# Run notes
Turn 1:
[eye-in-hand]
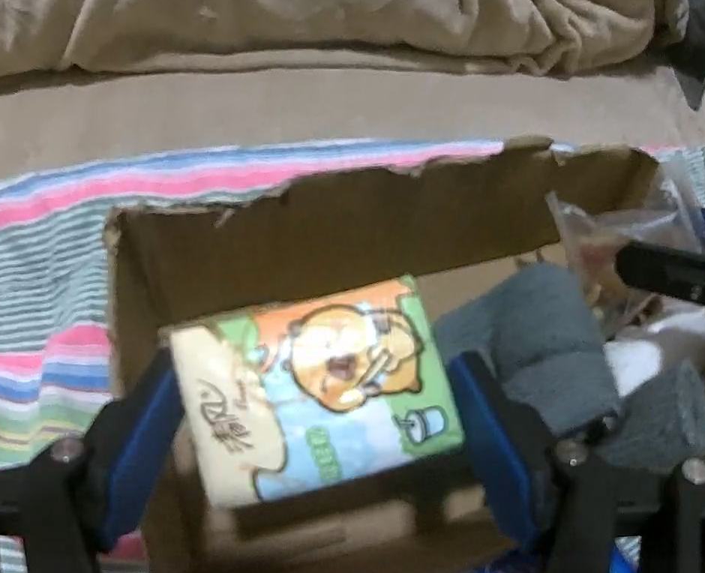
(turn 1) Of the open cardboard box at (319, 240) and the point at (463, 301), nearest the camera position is the open cardboard box at (319, 240).
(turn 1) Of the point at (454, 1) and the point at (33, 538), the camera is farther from the point at (454, 1).
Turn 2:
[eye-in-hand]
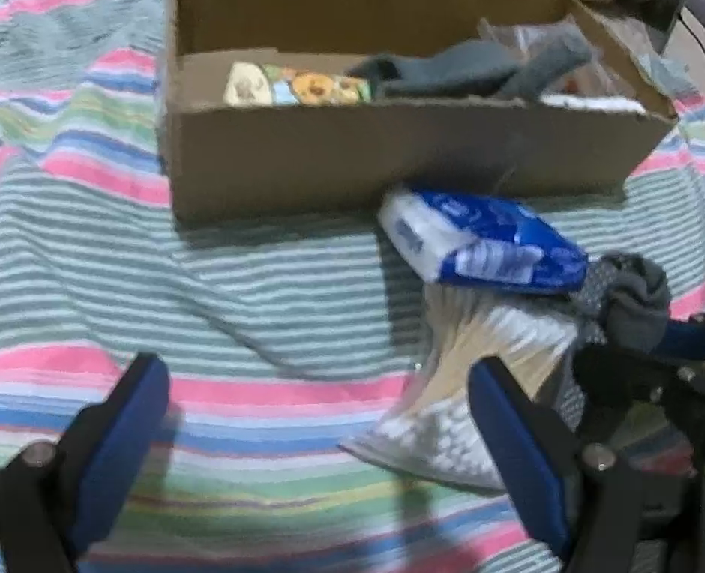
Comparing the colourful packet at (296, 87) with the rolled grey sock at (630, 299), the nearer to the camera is the rolled grey sock.
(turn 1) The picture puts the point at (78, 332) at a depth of seventeen centimetres.
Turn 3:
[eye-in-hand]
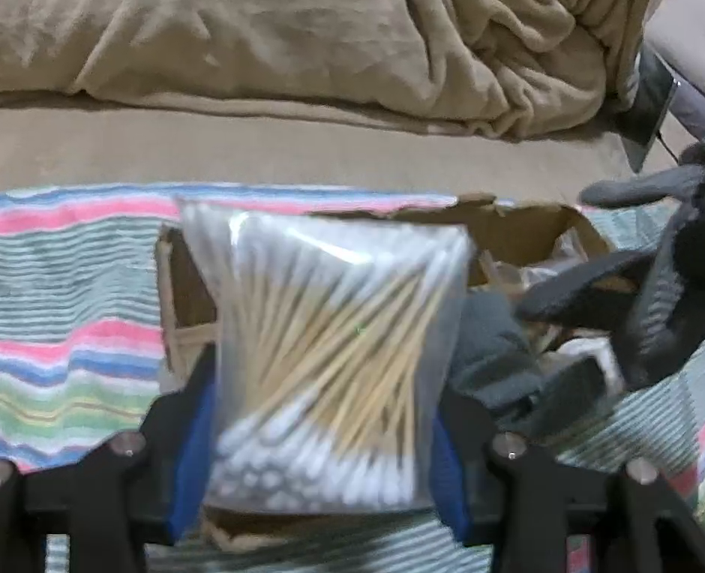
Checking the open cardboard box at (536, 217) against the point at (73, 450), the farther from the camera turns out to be the open cardboard box at (536, 217).
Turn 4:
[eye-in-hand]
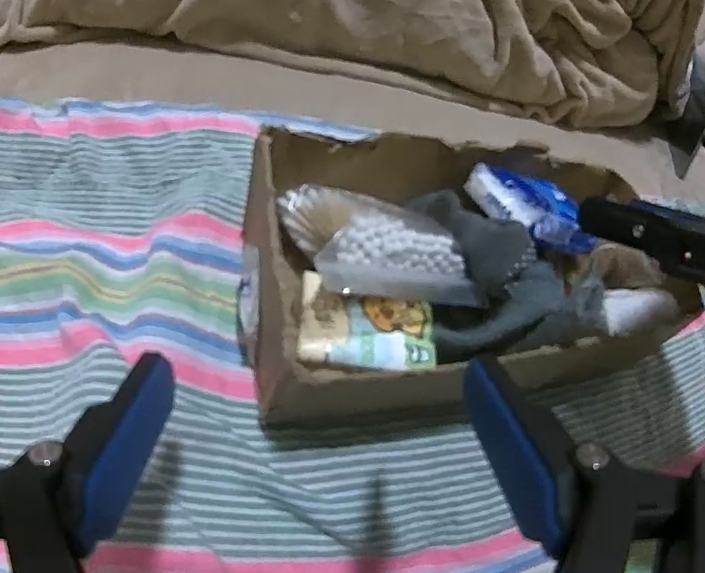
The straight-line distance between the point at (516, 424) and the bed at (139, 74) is forty centimetres.
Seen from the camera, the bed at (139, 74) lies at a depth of thirty-four centimetres.
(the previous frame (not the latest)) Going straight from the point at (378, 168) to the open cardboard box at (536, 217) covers seventeen centimetres.
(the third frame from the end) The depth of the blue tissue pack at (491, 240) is fifteen centimetres.
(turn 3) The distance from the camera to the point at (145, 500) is seven centimetres.
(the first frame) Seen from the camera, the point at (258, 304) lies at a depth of nineteen centimetres.
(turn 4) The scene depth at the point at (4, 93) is twenty-nine centimetres.
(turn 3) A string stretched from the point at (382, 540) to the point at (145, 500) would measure fifteen centimetres.
